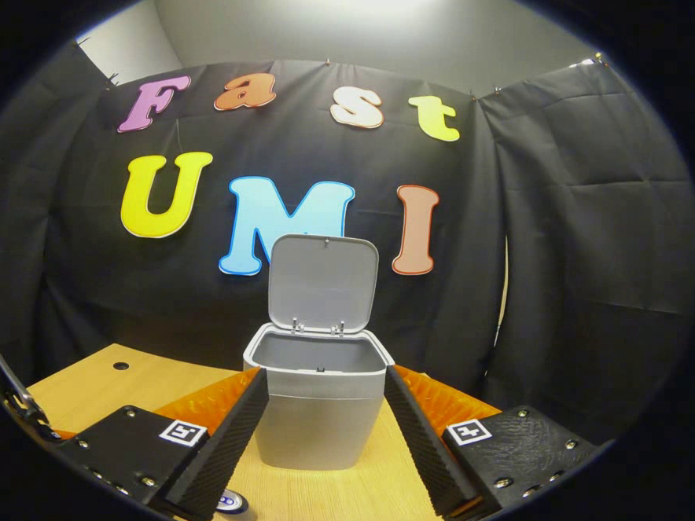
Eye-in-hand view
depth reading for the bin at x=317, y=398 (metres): 0.261
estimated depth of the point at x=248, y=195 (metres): 0.604
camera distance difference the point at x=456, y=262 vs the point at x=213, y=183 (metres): 0.179
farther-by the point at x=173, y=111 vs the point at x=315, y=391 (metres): 0.301
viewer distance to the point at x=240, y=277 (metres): 0.610
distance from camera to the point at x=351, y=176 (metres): 0.674
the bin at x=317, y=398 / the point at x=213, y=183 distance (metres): 0.640
